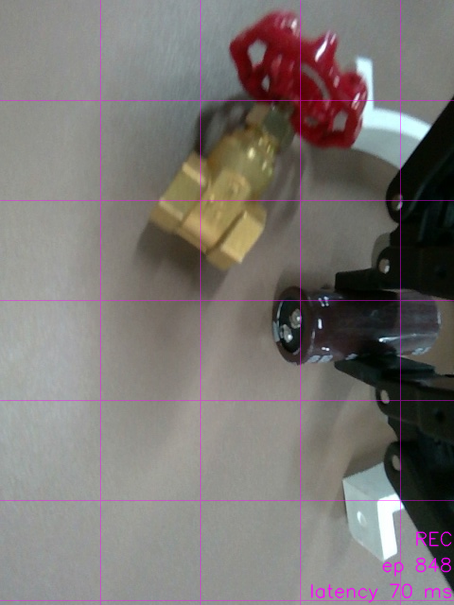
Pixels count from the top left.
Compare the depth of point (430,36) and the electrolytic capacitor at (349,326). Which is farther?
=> Looks like point (430,36).
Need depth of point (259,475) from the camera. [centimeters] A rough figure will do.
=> Point (259,475) sits about 15 centimeters away.
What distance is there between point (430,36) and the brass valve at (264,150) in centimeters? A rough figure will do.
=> About 13 centimeters.
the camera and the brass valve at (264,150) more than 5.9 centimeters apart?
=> yes
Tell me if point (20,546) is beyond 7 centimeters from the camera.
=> yes
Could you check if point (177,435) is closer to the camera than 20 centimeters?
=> yes
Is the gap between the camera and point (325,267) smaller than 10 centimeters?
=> no
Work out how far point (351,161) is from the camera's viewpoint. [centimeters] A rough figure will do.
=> Around 16 centimeters.
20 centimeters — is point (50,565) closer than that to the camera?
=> yes
